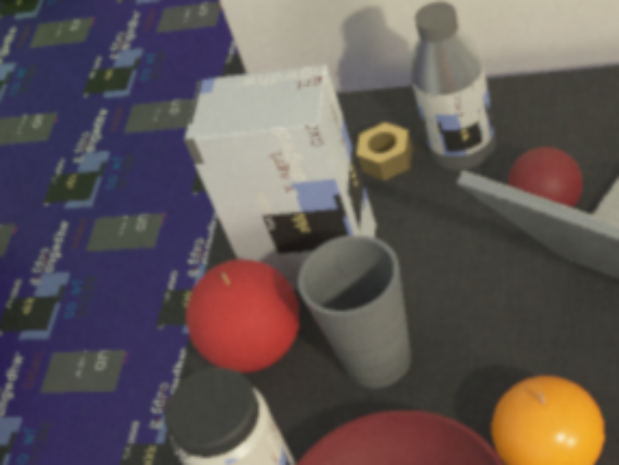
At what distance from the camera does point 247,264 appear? 82.7 centimeters
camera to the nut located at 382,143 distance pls 96.3 centimeters
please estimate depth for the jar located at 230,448 68.8 centimeters
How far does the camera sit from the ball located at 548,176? 84.2 centimeters
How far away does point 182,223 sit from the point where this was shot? 226.7 centimeters
